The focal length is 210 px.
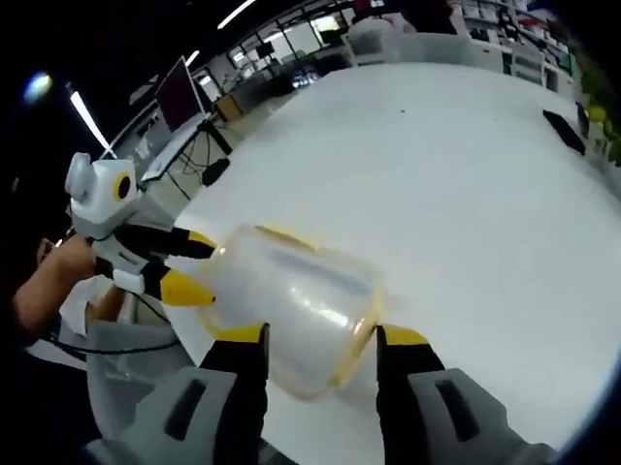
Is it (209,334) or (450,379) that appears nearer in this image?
(450,379)

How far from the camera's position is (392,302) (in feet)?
0.590

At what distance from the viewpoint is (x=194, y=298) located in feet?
0.467

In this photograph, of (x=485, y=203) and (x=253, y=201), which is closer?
(x=485, y=203)

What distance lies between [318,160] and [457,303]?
12.15 inches

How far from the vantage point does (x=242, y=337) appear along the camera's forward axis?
3.47 inches

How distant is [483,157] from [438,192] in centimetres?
11.8

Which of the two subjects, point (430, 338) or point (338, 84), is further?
point (338, 84)

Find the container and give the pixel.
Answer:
(291, 296)

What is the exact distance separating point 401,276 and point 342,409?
0.143 metres

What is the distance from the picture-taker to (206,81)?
367.5cm

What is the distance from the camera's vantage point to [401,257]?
0.659ft

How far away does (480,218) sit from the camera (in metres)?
0.181

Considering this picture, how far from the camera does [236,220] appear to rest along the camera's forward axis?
0.349 m

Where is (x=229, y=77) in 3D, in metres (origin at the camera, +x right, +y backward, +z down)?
(-2.300, -3.755, -4.087)

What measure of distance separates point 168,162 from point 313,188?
45.7 centimetres

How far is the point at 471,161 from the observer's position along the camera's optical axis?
22.5 cm

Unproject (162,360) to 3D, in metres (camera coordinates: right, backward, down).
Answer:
(-0.241, -0.203, 0.193)

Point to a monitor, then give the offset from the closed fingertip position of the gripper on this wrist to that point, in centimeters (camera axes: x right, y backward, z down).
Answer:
[180, 92], offset (-47.3, -31.6, -53.8)
